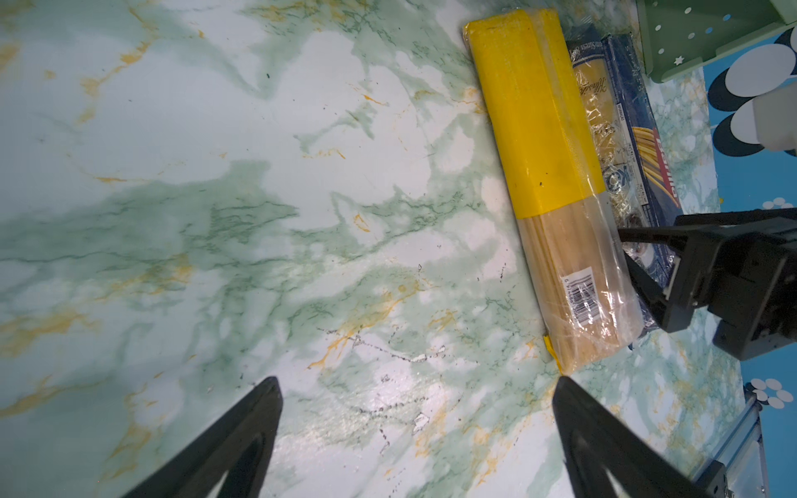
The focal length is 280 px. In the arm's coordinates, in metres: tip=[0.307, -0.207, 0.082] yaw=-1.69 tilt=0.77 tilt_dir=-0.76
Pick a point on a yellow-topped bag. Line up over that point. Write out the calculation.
Yellow-topped bag: pixel (519, 49)
Spot straight below the gripper: (348, 344)
Gap right in the image ≈ 0.113 m
Gap up in the image ≈ 0.190 m
Image right, in the arm's axes = (cos(yaw), sin(yaw)) = (cos(-1.69), sin(-1.69)) = (-0.119, -0.993)
Image up, in the arm's axes = (-sin(yaw), cos(yaw)) = (0.993, -0.119)
Move = gap right · image right + gap up · image up = 0.113 · (-0.119, -0.993) + 0.190 · (0.993, -0.119) = (0.175, -0.135) m
Target = tip + move = (0.307, -0.207) + (0.175, -0.135) = (0.482, -0.342) m
Distance to move = √(0.175² + (-0.135)²) = 0.221 m
Lined up already (within 0.02 m)? 0.221 ≥ 0.02, so no
